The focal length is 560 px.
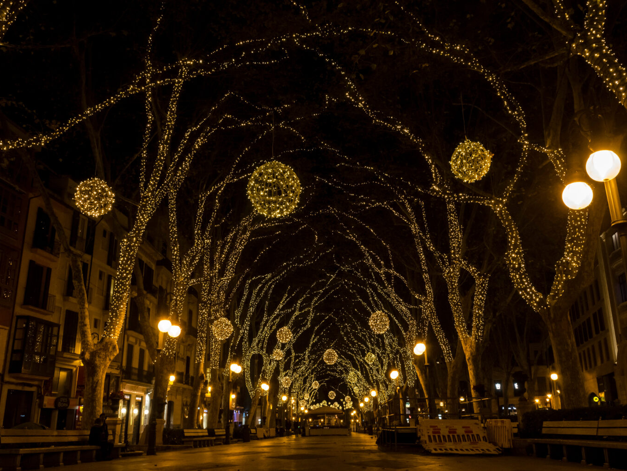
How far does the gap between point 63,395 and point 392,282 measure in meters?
17.9

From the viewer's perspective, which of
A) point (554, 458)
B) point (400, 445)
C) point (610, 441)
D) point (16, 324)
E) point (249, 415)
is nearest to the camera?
point (610, 441)

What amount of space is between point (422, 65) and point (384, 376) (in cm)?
3939

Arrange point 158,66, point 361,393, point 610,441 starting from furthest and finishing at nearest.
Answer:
point 361,393 → point 158,66 → point 610,441

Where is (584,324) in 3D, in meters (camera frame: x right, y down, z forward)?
(23.29, 7.63, 48.19)

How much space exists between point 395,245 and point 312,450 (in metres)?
13.1

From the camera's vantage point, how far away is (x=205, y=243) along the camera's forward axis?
73.4 feet

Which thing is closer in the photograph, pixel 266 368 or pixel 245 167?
pixel 245 167

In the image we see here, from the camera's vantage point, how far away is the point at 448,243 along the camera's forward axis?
2802 centimetres

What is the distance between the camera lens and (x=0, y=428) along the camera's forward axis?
38.0 feet

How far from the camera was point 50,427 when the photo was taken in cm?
2647

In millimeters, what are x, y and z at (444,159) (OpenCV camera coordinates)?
(4196, -2451, 18046)

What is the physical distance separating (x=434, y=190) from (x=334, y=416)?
168 feet

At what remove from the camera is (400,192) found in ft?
78.6

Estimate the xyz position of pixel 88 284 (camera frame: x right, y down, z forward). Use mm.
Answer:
(-12256, 2641, 30613)

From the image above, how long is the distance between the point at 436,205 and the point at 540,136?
7575 mm

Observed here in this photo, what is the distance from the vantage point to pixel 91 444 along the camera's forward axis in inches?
569

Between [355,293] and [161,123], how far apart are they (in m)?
28.5

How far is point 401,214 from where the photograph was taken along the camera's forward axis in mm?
26187

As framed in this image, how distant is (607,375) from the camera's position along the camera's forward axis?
40383mm

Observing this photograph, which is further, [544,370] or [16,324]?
[544,370]

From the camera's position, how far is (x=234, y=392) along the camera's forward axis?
59.8 m

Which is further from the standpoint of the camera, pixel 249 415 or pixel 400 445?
pixel 249 415
